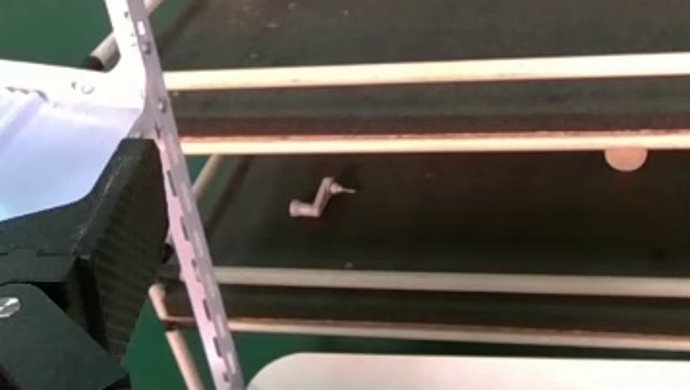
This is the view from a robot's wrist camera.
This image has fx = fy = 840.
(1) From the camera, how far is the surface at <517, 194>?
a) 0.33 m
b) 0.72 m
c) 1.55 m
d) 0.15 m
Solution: c)
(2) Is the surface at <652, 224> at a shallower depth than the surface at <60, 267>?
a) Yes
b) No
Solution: b)
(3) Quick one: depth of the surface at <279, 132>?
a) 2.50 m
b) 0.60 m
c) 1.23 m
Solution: c)
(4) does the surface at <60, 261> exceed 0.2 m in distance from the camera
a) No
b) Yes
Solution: a)
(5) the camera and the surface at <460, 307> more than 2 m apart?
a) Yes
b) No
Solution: b)
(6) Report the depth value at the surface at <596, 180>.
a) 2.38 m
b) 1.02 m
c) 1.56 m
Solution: c)
